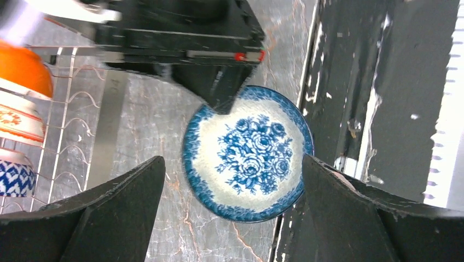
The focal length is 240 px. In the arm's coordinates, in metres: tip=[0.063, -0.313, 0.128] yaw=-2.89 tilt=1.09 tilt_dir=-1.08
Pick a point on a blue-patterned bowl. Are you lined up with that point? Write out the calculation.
Blue-patterned bowl: at (247, 146)
Spot straight below the gripper: (272, 162)
Offset right in the picture ≈ -0.024 m
Offset up in the picture ≈ 0.018 m
Picture right, in the arm's axes = (cos(yaw), sin(yaw)) = (cos(-2.89), sin(-2.89)) = (-0.969, -0.249)
Picture up, in the arm's axes = (-sin(yaw), cos(yaw)) = (0.249, -0.969)
Move = offset right · picture right + offset up · picture up = -0.024 · (-0.969, -0.249) + 0.018 · (0.249, -0.969) = (0.028, -0.011) m
Goal = tip + move = (0.063, -0.313) + (0.028, -0.011) = (0.091, -0.324) m
Length of the move = √(0.028² + (-0.011)²) = 0.030 m
Lined up (within 0.02 m)? 0.030 ≥ 0.02, so no
